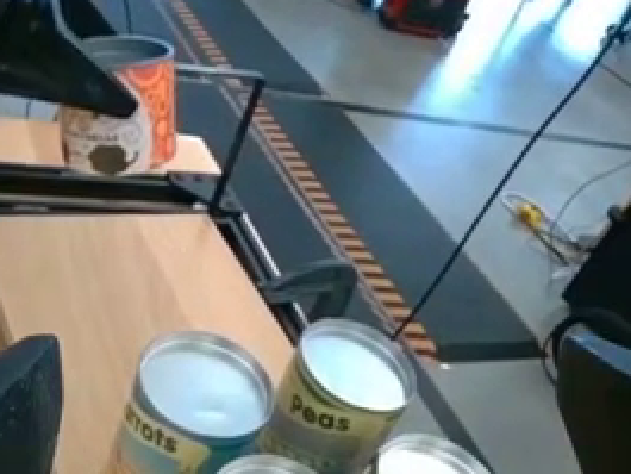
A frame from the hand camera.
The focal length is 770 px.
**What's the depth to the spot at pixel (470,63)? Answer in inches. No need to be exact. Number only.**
177

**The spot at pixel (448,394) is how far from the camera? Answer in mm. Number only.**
2079

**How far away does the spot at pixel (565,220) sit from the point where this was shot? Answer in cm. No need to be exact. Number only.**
320

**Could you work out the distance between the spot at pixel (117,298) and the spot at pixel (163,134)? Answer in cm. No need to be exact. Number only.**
18

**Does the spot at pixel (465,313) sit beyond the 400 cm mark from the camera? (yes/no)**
no

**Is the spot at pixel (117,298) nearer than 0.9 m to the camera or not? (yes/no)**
yes

